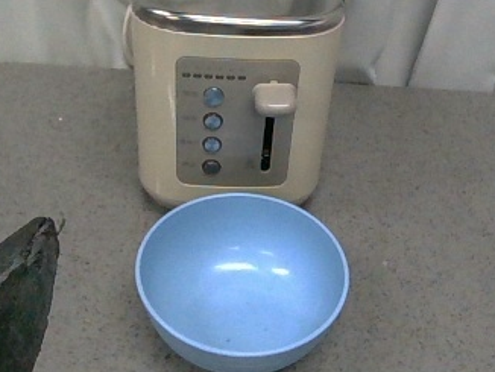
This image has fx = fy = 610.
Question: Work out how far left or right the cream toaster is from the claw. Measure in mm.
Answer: 17 millimetres left.

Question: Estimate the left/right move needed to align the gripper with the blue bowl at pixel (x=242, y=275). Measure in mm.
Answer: 13 millimetres left.

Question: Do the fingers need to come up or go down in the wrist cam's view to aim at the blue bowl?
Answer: Down.

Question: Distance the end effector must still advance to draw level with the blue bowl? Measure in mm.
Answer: 252 millimetres.

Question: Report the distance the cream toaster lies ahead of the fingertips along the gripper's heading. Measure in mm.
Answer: 302 millimetres.

